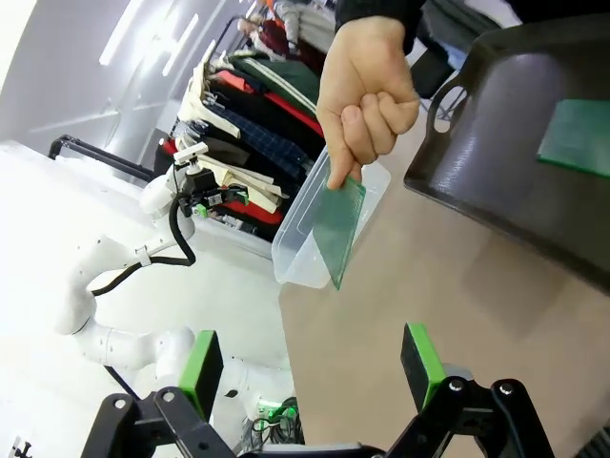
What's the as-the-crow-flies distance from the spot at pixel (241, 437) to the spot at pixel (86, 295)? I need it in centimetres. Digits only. 78
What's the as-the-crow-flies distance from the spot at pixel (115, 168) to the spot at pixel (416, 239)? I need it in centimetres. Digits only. 210
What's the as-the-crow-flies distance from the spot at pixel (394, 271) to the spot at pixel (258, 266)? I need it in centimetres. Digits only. 160
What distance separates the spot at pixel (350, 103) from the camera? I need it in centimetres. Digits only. 28
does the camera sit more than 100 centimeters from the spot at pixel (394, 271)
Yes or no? No.
